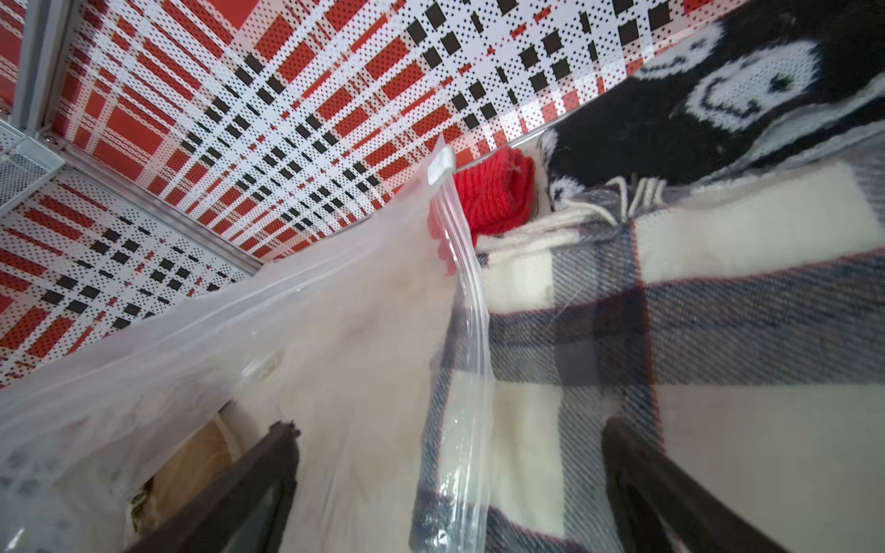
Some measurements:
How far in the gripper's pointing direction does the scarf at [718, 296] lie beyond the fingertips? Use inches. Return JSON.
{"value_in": 2.5}

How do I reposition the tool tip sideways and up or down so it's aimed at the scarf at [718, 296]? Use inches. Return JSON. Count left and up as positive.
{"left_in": -5.0, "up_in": 0.6}

